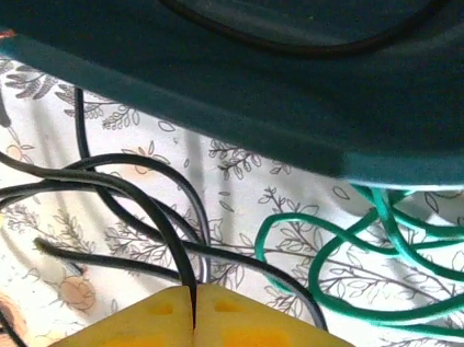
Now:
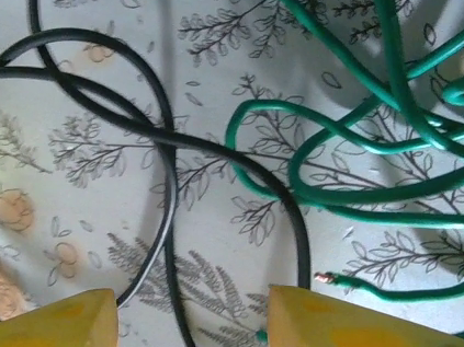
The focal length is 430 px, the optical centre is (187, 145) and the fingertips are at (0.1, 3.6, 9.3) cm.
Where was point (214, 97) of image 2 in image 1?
[243, 205]
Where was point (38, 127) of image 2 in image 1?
[95, 225]
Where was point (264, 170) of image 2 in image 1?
[290, 273]
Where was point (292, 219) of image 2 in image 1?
[316, 311]
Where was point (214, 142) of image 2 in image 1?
[246, 252]
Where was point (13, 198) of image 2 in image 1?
[77, 283]
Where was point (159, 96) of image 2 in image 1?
[196, 203]
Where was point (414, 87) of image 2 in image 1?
[411, 200]
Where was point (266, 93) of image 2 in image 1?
[286, 202]
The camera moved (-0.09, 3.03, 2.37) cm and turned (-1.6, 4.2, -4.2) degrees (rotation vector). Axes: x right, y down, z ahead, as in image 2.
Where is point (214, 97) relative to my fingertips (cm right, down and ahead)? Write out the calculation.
Match in image 1: (243, 205)
Lens distortion: small
Without the rotation = (243, 205) rotated by (1.6, -4.2, 4.2) degrees = (207, 195)
Shift in y = 195 - 97 = 98 px
Pixels from centre = 195 - 145 = 50 px
Depth = (focal length * move down - pixels from centre * move ahead) / shift = (430 * 3.03 - 50 * 2.37) / 98 = (1302.9 - 118.5) / 98 = 1184.4 / 98 = 12.1 cm
Right of the camera = (x - centre x) * depth / focal length = (214 - 187) * 12.1 / 430 = 0.8 cm
Down from the camera = (y - centre y) * depth / focal length = (97 - 145) * 12.1 / 430 = -1.4 cm
From the fingertips = (right, down, depth) - fingertips = (0.8, -1.4, 12.1) - (0.1, 3.6, 9.3) = (0.7, -5.0, 2.8) cm
Would closing now pinch that exact spot? no
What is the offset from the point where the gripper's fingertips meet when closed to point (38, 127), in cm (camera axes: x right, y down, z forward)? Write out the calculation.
Match in image 1: (95, 225)
Lens distortion: small
Without the rotation = (95, 225) rotated by (1.6, -4.2, 4.2) degrees = (57, 206)
Shift in y = 206 - 127 = 79 px
Pixels from centre = 206 - 145 = 61 px
Depth = (focal length * move down - pixels from centre * move ahead) / shift = (430 * 3.03 - 61 * 2.37) / 79 = (1302.9 - 144.57) / 79 = 1158.33 / 79 = 14.7 cm
Right of the camera = (x - centre x) * depth / focal length = (38 - 187) * 14.7 / 430 = -5.1 cm
Down from the camera = (y - centre y) * depth / focal length = (127 - 145) * 14.7 / 430 = -0.6 cm
From the fingertips = (right, down, depth) - fingertips = (-5.1, -0.6, 14.7) - (0.1, 3.6, 9.3) = (-5.2, -4.2, 5.4) cm
Would closing now pinch that exact spot? no
